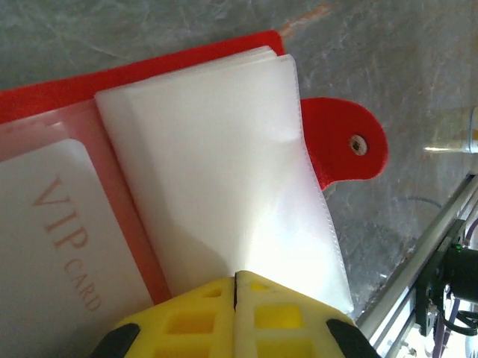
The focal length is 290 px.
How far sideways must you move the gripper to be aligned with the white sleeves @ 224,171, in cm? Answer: Left by 0.5cm.
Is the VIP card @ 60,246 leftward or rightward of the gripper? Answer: Left.
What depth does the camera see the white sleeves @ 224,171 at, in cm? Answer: ~8.6cm.
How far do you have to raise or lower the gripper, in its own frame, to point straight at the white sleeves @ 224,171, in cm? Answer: Up by 3.7cm.
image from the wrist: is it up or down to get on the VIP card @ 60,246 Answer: Up.
